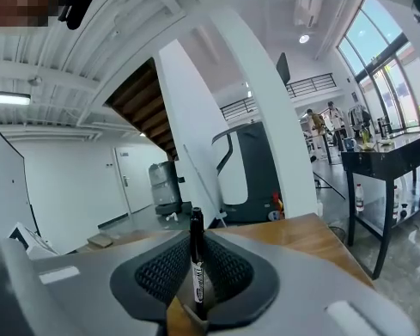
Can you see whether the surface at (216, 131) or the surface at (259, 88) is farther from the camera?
The surface at (216, 131)
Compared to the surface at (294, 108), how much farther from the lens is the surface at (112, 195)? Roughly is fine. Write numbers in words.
Two hundred seven centimetres
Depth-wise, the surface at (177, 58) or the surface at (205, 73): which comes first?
The surface at (177, 58)
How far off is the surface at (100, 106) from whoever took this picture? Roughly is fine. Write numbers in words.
One hundred sixty-seven centimetres
